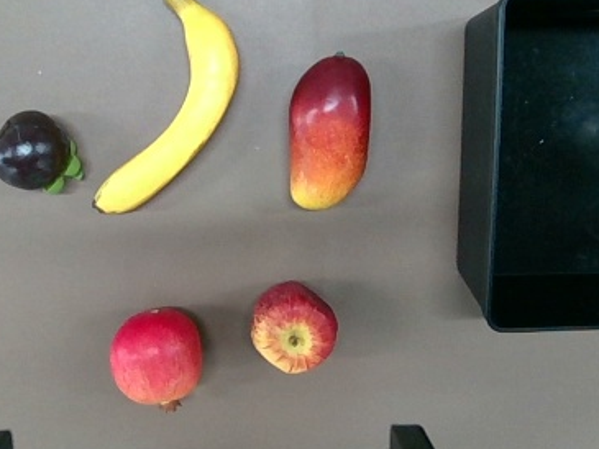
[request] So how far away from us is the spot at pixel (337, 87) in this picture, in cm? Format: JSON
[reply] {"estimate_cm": 47.3}
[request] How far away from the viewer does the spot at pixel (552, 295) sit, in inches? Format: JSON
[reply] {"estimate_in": 20.8}
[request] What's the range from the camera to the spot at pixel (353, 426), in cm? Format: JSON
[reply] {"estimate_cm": 59.7}
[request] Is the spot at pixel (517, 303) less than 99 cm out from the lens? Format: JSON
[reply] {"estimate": true}
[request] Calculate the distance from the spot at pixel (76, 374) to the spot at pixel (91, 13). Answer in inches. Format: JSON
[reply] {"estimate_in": 12.5}
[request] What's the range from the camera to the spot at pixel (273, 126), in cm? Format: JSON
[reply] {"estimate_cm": 52.8}
